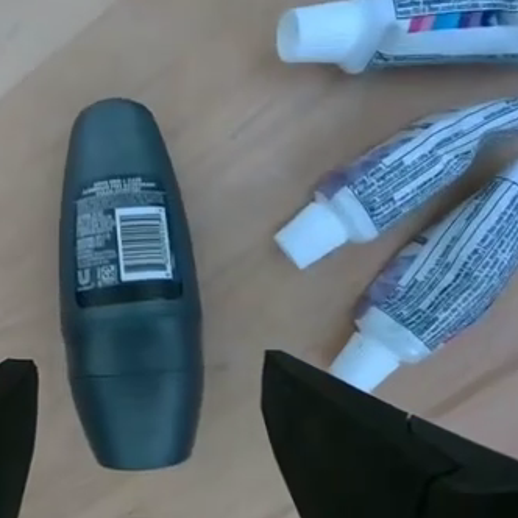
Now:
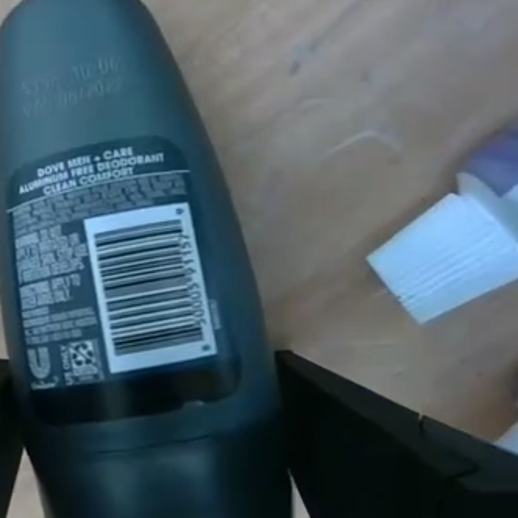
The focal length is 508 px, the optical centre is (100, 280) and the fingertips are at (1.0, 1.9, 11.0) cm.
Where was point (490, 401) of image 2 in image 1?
[341, 324]
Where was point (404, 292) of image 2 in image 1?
[292, 252]
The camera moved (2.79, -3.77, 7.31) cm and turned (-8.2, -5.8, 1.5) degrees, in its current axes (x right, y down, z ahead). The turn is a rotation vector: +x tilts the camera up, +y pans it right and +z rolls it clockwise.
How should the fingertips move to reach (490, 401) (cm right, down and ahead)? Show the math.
Match in image 1: (341, 324)
Lens distortion: small
With the camera's turn undone = (341, 324) rotated by (8.2, 5.8, -1.5) degrees = (407, 244)
Parallax in y = 244 - 401 = -157 px
Pixels from centre = 244 - 280 = -36 px
Depth = (focal length * move down - pixels from centre * move ahead) / parallax = (508 * (-3.77) - (-36) * 7.31) / (-157) = (-1915.16 - (-263.16)) / (-157) = -1652 / (-157) = 10.5 cm
Right of the camera ≈ 8.2 cm
Down from the camera ≈ 2.6 cm
Offset = (right, down, depth) - fingertips = (8.2, 2.6, 10.5) - (1.0, 1.9, 11.0) = (7.2, 0.7, -0.5) cm
If I closed now, would that point be between the fingertips? no
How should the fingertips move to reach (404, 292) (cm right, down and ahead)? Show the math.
Match in image 1: (292, 252)
Lens distortion: small
With the camera's turn undone = (292, 252) rotated by (8.2, 5.8, -1.5) degrees = (356, 169)
Parallax in y = 169 - 292 = -123 px
Pixels from centre = 169 - 280 = -111 px
Depth = (focal length * move down - pixels from centre * move ahead) / parallax = (508 * (-3.77) - (-111) * 7.31) / (-123) = (-1915.16 - (-811.41)) / (-123) = -1103.75 / (-123) = 9.0 cm
Right of the camera = (x - centre x) * depth / focal length = (404 - 100) * 9.0 / 508 = 5.4 cm
Down from the camera = (y - centre y) * depth / focal length = (292 - 280) * 9.0 / 508 = 0.2 cm
Offset = (right, down, depth) - fingertips = (5.4, 0.2, 9.0) - (1.0, 1.9, 11.0) = (4.4, -1.7, -2.0) cm
If I closed now, would that point be between the fingertips? no
